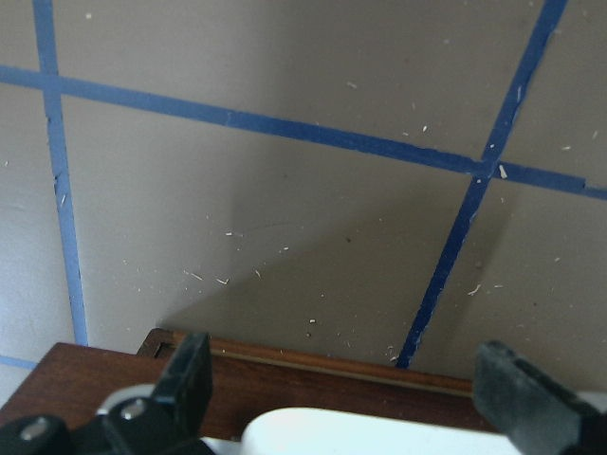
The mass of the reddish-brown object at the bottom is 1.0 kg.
Tell which is farther away: the spot at 79,284 or the spot located at 380,431.
The spot at 79,284
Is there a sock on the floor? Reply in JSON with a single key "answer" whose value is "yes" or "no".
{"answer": "no"}
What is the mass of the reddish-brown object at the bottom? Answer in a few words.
1.0 kg
What's the camera depth reading for the spot at 138,40 in centimeters?
22.3 cm
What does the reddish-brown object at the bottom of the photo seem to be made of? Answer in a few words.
Wood
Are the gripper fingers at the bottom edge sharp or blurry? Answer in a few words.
Blurry, out of focus
